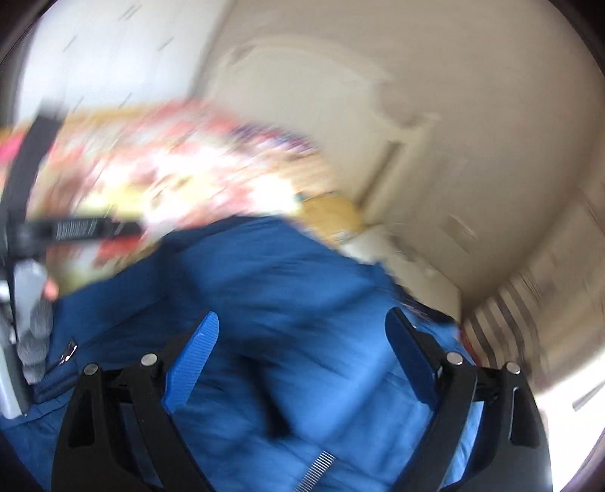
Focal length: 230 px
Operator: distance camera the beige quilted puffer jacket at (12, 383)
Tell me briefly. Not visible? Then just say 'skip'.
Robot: skip
Operator: Could you check if the surface at (334, 223) is closer to the camera than 180 cm?
Robot: Yes
